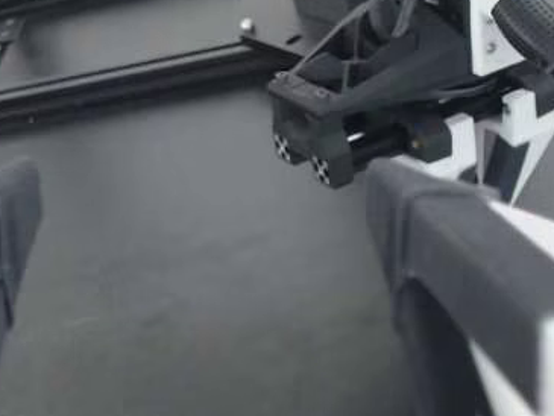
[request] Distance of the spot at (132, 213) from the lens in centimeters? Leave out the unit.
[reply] 56.0
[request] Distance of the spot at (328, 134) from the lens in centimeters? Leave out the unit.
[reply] 37.6
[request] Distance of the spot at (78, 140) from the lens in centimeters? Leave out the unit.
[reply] 63.7
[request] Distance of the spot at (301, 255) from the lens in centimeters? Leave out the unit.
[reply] 50.0
